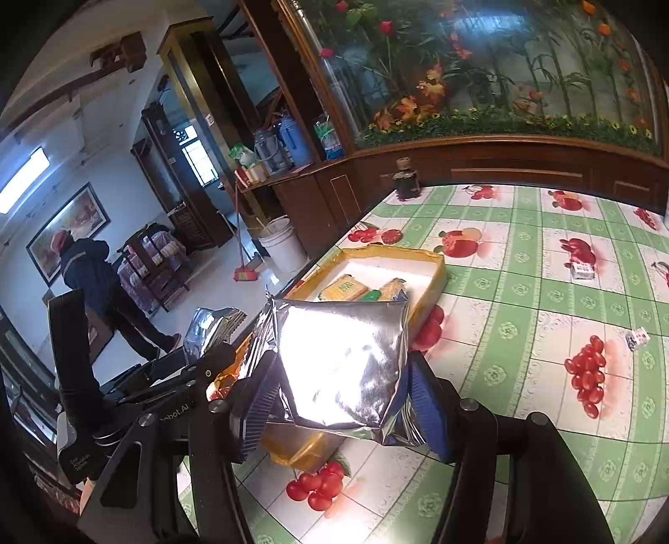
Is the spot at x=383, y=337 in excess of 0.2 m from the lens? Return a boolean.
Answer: False
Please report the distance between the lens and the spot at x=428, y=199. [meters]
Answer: ~0.531 m.
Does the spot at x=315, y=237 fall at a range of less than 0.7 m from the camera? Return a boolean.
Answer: False
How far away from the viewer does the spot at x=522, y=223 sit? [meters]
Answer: ~0.352 m.
